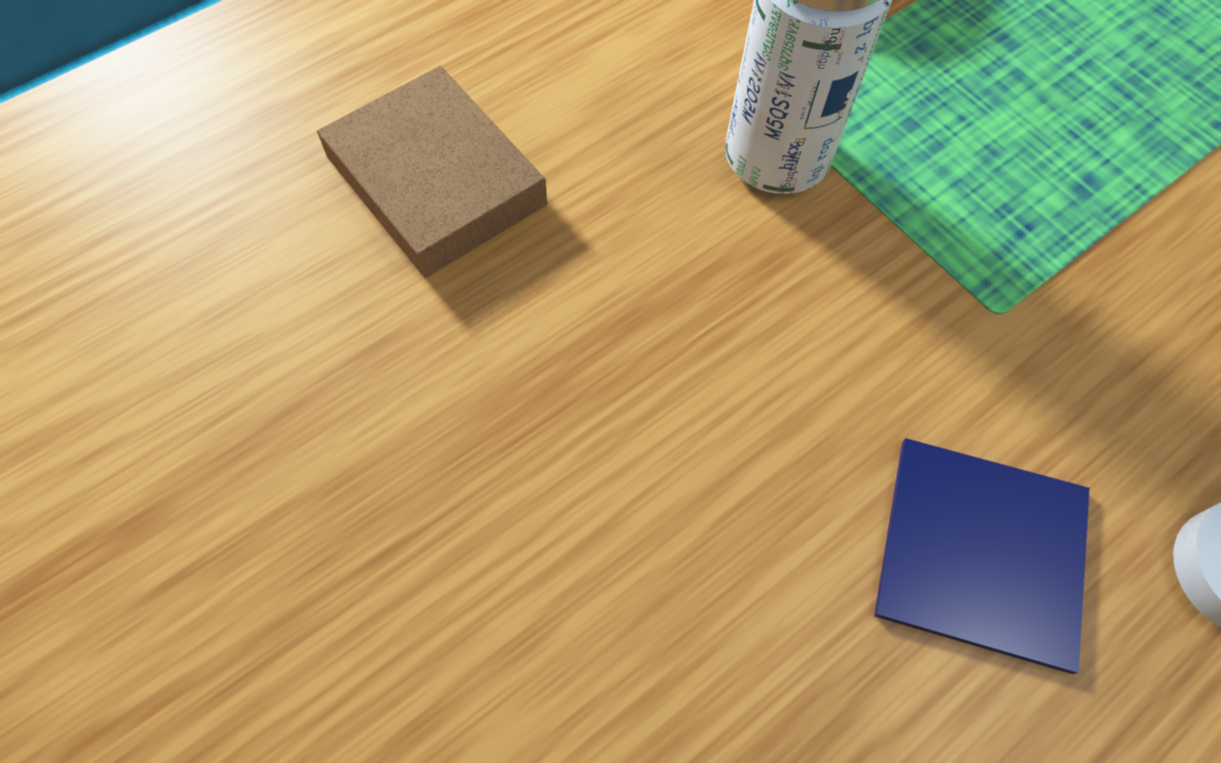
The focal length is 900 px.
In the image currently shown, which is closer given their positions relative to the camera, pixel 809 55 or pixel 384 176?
pixel 809 55

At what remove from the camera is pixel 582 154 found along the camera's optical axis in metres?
0.560

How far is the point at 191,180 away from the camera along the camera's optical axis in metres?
0.545

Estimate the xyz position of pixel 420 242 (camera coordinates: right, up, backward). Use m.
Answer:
(-0.105, 0.077, -0.498)

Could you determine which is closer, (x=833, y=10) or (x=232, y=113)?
(x=833, y=10)

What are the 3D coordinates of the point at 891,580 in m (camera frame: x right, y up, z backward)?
(0.138, -0.097, -0.441)

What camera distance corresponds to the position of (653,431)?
0.479m

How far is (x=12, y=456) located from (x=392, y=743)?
25.1 cm

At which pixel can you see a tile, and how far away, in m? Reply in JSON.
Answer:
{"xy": [986, 555], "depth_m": 0.447}

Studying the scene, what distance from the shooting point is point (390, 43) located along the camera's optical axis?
0.598 m

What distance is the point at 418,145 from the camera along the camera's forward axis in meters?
0.528

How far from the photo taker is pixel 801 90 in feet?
1.525

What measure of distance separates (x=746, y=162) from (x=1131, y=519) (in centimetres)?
28.3

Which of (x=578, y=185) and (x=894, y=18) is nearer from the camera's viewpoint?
(x=578, y=185)

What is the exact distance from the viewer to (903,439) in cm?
48.0

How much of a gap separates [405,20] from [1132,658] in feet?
1.868

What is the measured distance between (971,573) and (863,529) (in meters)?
0.055

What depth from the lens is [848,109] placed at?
1.617 feet
